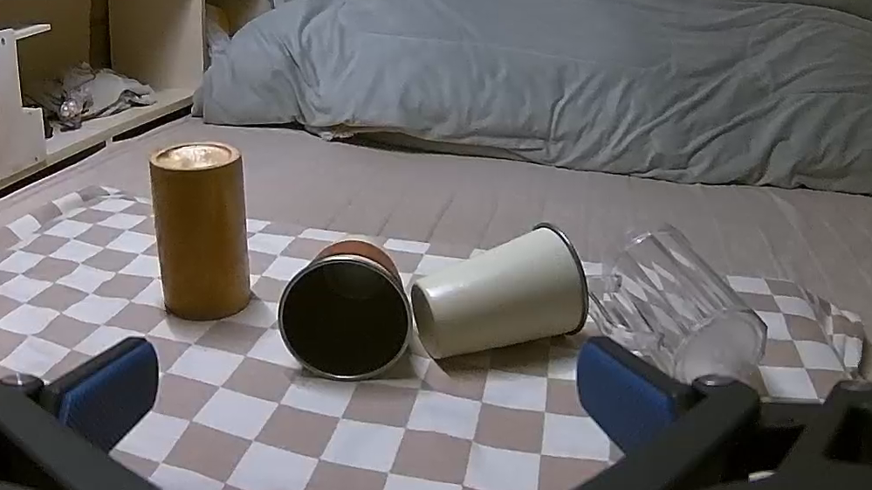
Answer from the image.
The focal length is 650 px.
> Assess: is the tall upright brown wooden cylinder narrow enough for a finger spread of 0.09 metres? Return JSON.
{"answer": true}
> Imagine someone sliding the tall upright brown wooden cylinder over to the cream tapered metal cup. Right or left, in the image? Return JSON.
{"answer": "right"}
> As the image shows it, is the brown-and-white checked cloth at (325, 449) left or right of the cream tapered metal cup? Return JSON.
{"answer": "left"}
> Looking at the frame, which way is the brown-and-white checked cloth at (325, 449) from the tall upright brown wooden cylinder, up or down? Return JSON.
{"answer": "down"}
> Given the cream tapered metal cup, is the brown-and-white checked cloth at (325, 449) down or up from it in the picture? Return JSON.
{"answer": "down"}
